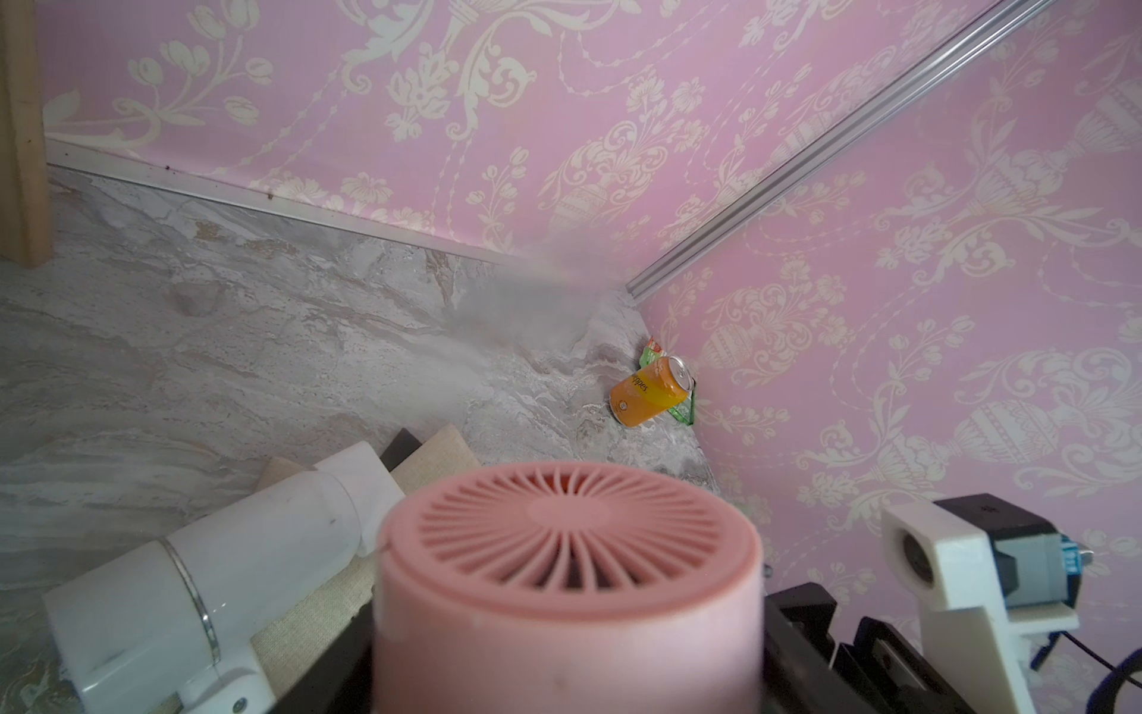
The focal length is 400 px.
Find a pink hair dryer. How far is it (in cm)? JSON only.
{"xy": [596, 548], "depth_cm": 6.9}
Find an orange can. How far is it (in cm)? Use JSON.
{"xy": [660, 385], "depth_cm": 54.6}
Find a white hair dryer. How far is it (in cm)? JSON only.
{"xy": [156, 620], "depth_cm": 17.6}
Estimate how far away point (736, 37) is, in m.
0.446
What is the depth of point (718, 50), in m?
0.450
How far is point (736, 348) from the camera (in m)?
0.787
